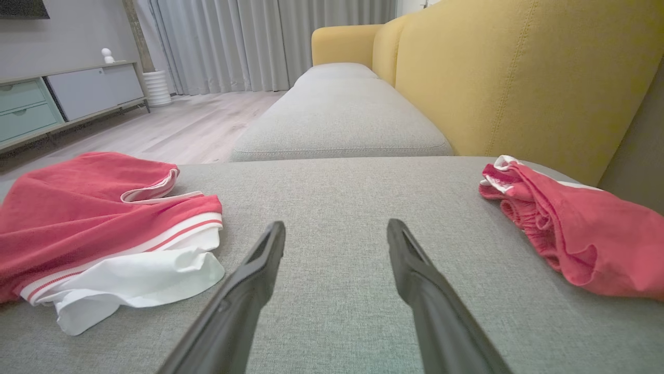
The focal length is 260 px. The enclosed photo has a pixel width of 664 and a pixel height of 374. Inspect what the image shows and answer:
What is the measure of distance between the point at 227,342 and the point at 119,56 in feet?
12.092

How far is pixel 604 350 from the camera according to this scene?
0.156 metres

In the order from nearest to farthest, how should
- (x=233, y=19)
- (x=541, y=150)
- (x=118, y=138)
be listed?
(x=541, y=150) < (x=118, y=138) < (x=233, y=19)

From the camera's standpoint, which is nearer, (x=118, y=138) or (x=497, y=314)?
(x=497, y=314)

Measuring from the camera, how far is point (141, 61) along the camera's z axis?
2766 mm

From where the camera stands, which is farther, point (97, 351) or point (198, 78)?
point (198, 78)

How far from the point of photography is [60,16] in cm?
196.1

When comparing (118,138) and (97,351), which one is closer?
(97,351)

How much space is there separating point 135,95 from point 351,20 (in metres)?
2.540

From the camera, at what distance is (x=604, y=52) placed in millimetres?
424

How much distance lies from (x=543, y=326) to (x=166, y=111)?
3.322 meters

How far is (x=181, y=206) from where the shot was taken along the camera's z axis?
0.776 feet

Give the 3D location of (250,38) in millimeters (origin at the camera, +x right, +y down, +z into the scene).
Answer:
(-1034, -2140, 3192)

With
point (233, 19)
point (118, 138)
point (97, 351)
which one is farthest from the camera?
point (233, 19)

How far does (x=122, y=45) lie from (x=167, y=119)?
1124 millimetres

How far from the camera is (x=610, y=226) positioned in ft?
0.657

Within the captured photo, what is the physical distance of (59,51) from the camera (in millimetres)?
1975

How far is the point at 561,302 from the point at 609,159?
23.17 inches

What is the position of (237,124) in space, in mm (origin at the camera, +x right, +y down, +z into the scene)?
(-779, -683, 2085)

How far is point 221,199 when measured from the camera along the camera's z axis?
1.002ft

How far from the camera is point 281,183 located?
13.39 inches

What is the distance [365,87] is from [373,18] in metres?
2.645

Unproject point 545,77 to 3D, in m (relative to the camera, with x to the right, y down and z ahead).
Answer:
(0.394, -0.240, 0.456)
